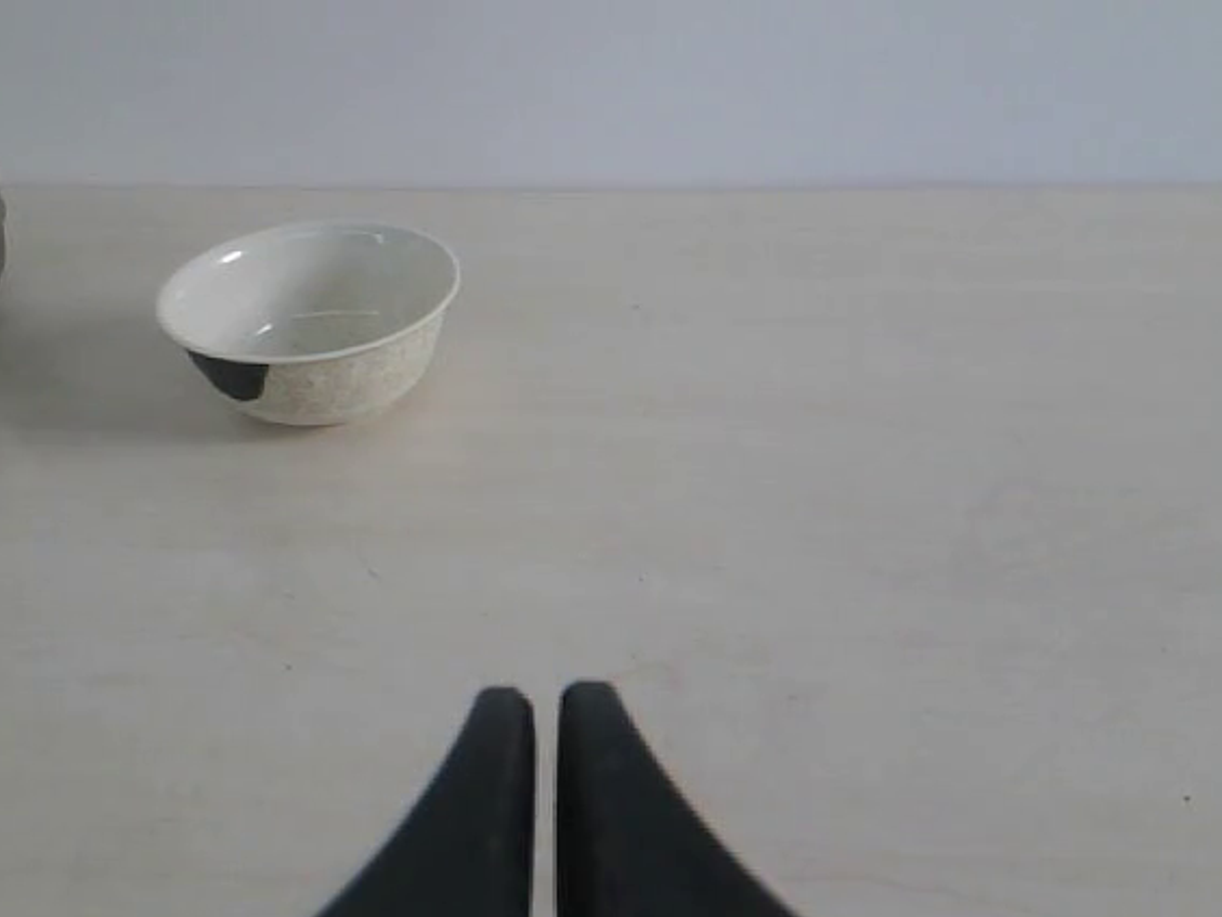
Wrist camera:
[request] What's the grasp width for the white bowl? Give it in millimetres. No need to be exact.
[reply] About 113 mm across.
